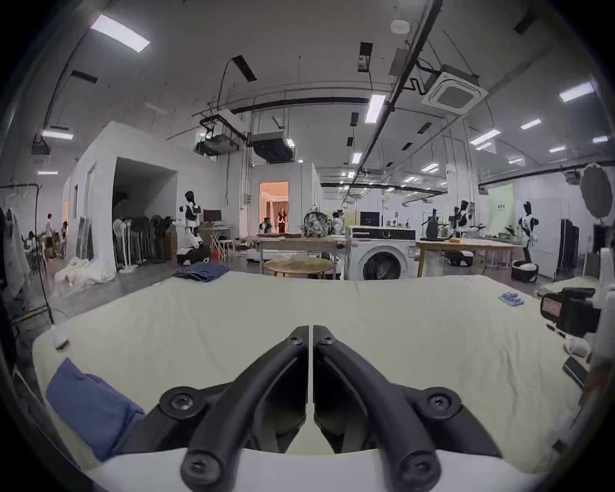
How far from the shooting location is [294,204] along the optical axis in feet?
21.424

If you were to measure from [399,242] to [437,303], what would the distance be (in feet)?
2.948

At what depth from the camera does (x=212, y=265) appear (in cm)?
105.2

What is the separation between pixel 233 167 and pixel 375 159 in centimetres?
679.0

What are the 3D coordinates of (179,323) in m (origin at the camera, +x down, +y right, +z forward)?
(0.242, -0.400, 0.446)

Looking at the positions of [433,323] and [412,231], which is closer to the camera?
[433,323]

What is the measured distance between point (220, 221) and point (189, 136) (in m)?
3.480

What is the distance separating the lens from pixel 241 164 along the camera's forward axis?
5.787 m

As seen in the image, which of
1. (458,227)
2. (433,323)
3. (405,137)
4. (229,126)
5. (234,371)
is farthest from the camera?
(405,137)

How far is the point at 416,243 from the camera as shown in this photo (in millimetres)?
1466

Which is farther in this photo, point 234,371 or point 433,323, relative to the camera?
point 433,323

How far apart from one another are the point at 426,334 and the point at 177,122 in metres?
8.293

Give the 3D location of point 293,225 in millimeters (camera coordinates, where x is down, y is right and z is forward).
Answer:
(-768, -528, 6607)

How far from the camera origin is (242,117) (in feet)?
17.020

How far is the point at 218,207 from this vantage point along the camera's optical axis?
5.851 metres

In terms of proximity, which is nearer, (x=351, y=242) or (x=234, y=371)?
(x=234, y=371)

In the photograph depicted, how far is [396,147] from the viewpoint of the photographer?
25.906ft

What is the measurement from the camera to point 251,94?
4.197 meters

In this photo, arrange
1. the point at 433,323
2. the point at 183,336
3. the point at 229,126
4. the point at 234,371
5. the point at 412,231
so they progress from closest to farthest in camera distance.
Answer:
the point at 234,371, the point at 183,336, the point at 433,323, the point at 412,231, the point at 229,126

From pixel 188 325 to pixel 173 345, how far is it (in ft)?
0.356

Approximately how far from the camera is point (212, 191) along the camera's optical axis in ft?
18.032

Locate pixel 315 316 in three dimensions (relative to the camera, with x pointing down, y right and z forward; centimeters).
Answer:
(24.1, 2.5, 59.8)

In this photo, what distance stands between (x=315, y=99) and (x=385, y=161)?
6.318 meters
